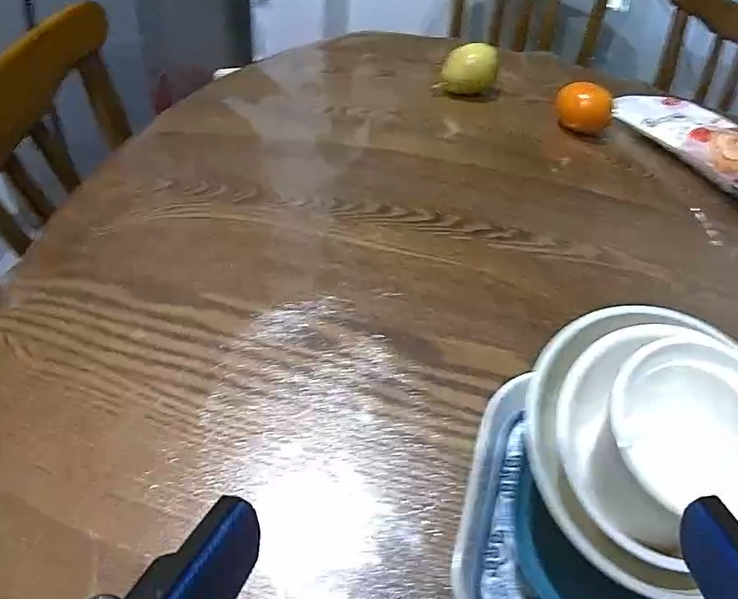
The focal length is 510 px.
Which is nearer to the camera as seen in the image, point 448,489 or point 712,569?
point 712,569

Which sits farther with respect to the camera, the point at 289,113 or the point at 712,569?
the point at 289,113

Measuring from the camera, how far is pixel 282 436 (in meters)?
0.26

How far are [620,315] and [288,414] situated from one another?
0.584 ft

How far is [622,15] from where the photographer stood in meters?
1.16

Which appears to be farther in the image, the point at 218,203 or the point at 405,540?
the point at 218,203

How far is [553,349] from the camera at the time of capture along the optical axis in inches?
7.91

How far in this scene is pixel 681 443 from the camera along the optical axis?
0.538ft

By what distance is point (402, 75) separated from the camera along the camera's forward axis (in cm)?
55.8

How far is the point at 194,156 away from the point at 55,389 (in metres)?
0.25

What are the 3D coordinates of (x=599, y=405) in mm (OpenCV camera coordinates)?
(92, 43, 186)

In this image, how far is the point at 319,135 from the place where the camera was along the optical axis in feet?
1.51

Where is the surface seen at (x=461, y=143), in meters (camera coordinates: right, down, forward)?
(0.081, -0.146, 0.450)

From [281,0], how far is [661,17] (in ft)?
3.57

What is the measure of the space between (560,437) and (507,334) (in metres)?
0.13

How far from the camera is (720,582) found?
70 millimetres

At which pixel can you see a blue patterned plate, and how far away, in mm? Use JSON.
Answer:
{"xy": [504, 560], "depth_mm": 199}

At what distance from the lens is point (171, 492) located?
0.24 metres
